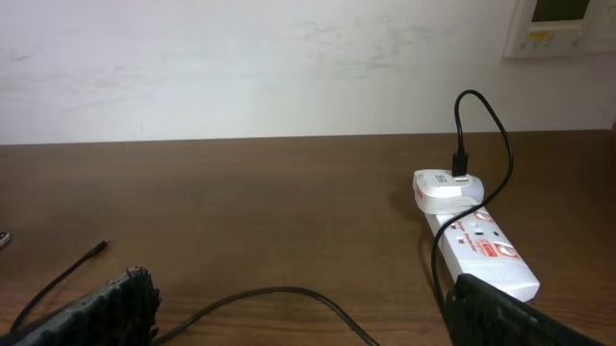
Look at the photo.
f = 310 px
1. What's the distance to point [301, 196] from the camera position?
44.4 centimeters
2. Tell me how far into the scene point [145, 331] sits, measured from the camera.
9.0 centimeters
3. Say which is more distant from the camera: point [421, 274] or point [473, 113].
point [473, 113]
